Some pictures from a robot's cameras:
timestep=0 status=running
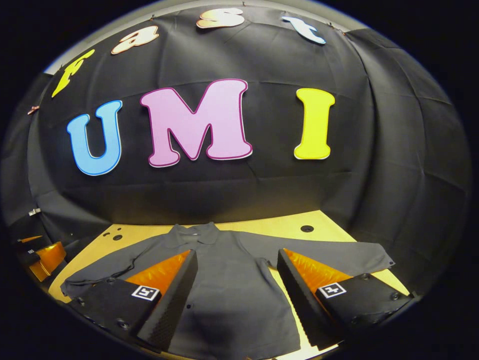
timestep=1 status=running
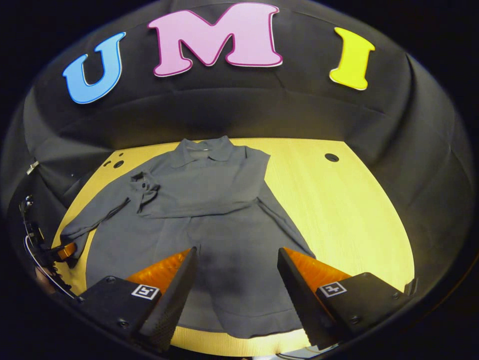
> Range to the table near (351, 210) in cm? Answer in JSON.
{"value_cm": 32.6}
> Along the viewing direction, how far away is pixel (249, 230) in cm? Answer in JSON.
{"value_cm": 30.6}
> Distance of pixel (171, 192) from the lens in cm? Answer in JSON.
{"value_cm": 38.3}
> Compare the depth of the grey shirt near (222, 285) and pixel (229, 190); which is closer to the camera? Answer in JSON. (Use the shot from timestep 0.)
{"value": "grey shirt near (222, 285)"}
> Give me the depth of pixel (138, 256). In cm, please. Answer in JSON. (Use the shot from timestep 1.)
{"value_cm": 24.8}
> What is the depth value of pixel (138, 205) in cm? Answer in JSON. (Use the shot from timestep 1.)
{"value_cm": 33.4}
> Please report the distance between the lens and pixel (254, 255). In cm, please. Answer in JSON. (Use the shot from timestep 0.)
{"value_cm": 45.1}
